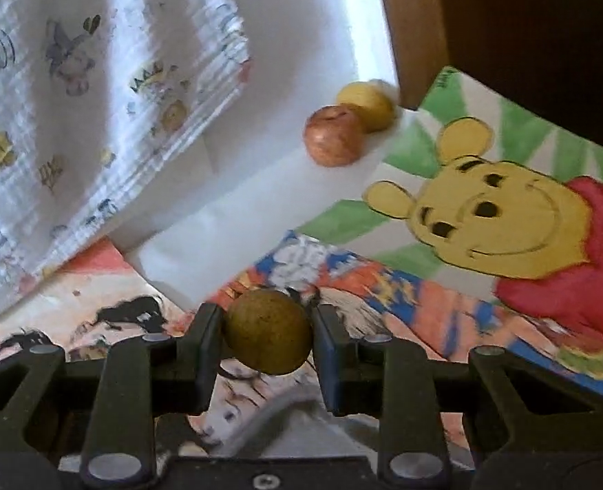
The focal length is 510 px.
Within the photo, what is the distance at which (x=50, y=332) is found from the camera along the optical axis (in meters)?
0.441

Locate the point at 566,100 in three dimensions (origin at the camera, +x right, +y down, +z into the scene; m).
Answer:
(0.381, -0.195, 0.645)

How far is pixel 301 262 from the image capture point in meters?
0.447

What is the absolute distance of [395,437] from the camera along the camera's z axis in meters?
0.067

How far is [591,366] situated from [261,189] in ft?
1.253

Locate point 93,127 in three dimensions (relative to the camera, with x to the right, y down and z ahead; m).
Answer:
(-0.186, -0.103, 0.427)

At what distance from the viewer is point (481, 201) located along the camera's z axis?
45.1cm

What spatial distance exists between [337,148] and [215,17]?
0.183 metres

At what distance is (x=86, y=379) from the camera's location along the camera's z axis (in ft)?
0.291

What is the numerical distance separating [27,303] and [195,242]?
0.605 ft

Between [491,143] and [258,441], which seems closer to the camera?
[258,441]

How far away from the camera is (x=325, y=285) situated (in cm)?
41.7

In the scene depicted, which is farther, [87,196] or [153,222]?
[153,222]

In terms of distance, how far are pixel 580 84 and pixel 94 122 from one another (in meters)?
0.614

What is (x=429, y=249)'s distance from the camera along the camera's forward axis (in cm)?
41.8

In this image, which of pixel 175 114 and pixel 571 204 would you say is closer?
pixel 571 204

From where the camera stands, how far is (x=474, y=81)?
1.657 feet

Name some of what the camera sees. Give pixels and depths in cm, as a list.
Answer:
- yellow fruit (367, 102): 55.8 cm
- small brown fruit (268, 331): 13.4 cm
- red apple (333, 136): 52.3 cm
